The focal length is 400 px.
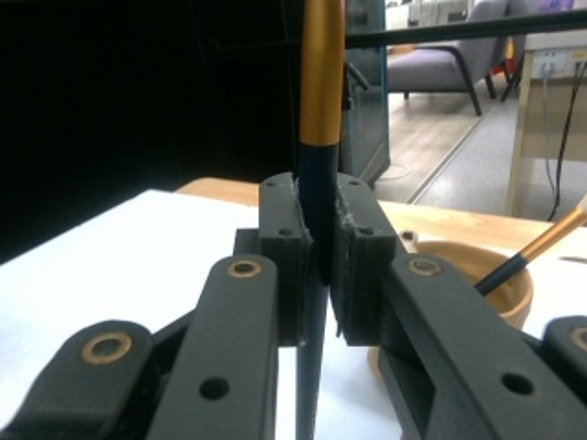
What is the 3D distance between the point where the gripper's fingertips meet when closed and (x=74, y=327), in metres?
0.32

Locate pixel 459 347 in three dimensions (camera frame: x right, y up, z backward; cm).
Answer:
(2.4, -1.8, -5.7)

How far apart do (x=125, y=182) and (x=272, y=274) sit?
1381mm

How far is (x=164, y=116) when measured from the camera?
1432 millimetres

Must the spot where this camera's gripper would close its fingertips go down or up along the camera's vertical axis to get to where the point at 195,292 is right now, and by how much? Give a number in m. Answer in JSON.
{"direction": "down", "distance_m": 0.059}

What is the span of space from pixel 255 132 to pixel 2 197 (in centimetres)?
82.7

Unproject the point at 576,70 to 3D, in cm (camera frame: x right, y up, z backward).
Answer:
(84.0, 44.4, -119.9)

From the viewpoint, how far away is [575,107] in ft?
4.09

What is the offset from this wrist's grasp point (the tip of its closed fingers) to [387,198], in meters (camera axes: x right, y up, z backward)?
(0.459, 0.113, -1.867)

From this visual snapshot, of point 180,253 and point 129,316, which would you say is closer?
point 129,316

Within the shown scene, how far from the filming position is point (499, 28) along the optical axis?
92.2 centimetres

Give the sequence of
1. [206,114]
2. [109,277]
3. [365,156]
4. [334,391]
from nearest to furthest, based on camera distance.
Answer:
1. [334,391]
2. [109,277]
3. [206,114]
4. [365,156]

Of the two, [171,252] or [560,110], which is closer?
[171,252]

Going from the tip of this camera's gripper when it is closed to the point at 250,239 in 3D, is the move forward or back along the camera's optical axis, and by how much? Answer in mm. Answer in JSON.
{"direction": "back", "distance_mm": 17}

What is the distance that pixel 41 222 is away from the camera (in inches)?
43.51

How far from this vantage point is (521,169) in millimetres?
1467

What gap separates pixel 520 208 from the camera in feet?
5.29

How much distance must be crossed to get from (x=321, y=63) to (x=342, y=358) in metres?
0.23

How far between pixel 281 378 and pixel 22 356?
220 millimetres

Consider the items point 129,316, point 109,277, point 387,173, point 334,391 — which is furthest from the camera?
point 387,173

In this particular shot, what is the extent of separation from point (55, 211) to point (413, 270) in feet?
4.21

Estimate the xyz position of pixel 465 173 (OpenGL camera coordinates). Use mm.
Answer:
(910, 249, -2139)

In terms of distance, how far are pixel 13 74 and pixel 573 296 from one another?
123.2 centimetres

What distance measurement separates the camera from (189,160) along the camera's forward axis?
5.070ft

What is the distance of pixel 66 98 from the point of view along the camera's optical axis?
111.5cm

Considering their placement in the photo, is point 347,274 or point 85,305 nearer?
point 347,274

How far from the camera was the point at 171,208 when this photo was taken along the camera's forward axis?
1.786ft
